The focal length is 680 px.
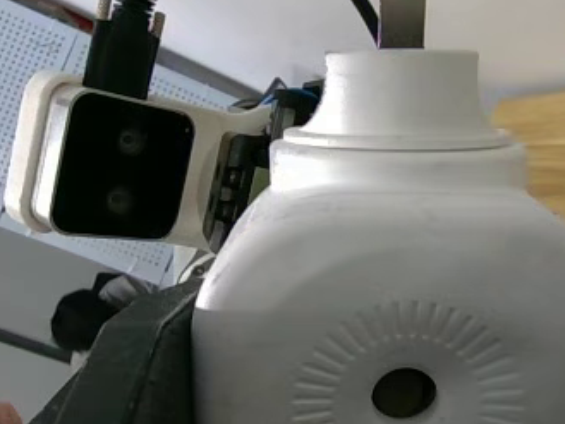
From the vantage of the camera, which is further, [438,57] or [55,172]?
[55,172]

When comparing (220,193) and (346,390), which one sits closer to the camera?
(346,390)

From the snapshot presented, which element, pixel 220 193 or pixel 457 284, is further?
pixel 220 193

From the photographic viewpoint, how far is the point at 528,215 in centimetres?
8.1

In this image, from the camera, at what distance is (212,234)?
8.36 inches

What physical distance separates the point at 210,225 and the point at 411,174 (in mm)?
133

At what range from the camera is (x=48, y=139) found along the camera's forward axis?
7.34 inches

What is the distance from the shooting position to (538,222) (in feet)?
0.265

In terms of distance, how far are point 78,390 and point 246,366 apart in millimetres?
20

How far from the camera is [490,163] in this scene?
0.084 m

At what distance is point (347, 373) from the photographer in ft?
0.269

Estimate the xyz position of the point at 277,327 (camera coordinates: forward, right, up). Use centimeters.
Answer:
(8.2, 0.0, -1.4)

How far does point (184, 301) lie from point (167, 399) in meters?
0.016

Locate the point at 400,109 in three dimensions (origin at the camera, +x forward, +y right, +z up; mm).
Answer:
(86, 15, 13)

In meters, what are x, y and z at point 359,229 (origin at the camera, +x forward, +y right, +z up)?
(0.081, 0.010, -0.002)

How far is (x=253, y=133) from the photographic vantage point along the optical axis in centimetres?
21.4

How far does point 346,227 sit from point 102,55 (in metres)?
0.136

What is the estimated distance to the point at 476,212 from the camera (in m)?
0.081

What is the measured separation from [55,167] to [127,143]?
2.1cm

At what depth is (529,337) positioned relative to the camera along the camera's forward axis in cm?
7.9

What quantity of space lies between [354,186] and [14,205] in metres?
0.139
